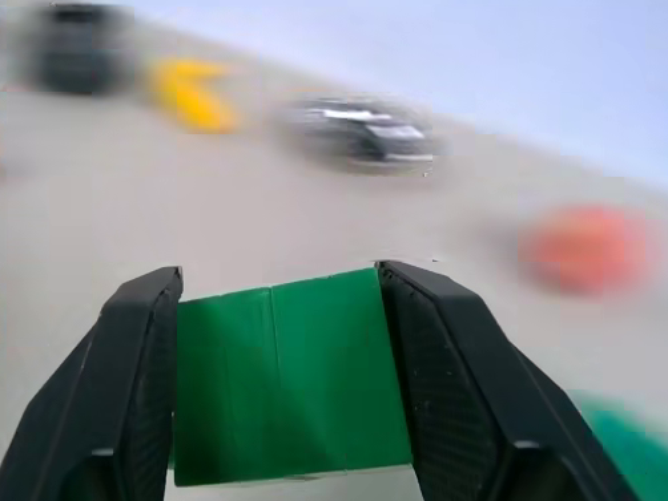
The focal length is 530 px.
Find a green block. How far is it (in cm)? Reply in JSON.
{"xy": [289, 382], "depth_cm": 8.6}
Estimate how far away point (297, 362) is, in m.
0.087
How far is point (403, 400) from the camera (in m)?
0.083
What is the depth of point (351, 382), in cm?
8.4
